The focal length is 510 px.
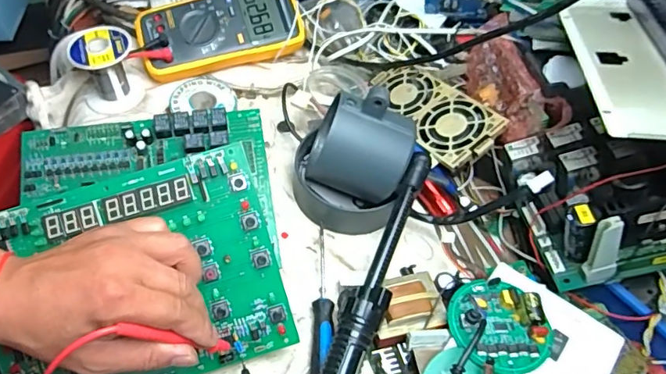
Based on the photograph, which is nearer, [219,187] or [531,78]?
[219,187]

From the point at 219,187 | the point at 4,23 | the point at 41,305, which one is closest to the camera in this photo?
the point at 41,305

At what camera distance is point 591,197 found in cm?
43.8

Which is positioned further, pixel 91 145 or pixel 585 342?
pixel 91 145

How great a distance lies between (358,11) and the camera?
644 mm

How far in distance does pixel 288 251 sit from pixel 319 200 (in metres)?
0.06

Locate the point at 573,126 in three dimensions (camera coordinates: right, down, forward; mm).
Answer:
(193, -48, 464)

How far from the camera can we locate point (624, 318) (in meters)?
0.43

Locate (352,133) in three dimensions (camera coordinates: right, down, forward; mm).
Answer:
(13, -43, 434)

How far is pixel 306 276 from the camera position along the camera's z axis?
1.480 feet

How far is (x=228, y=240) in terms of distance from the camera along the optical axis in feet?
1.22

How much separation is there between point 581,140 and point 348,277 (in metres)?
0.22

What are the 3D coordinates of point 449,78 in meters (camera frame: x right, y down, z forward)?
(0.112, -0.107, 0.546)

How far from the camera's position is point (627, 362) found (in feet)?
1.36

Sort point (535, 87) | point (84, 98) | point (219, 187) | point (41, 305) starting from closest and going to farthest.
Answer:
point (41, 305) → point (219, 187) → point (535, 87) → point (84, 98)

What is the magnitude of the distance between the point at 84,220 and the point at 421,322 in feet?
0.86

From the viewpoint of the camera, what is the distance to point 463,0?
596 millimetres

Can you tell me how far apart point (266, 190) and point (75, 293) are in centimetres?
22.1

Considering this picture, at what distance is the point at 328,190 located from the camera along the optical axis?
47.3 cm

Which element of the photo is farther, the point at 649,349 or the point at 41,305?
the point at 649,349

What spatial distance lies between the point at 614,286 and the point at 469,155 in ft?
0.50

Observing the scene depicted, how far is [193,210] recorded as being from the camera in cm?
36.6

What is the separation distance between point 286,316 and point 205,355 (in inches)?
2.68
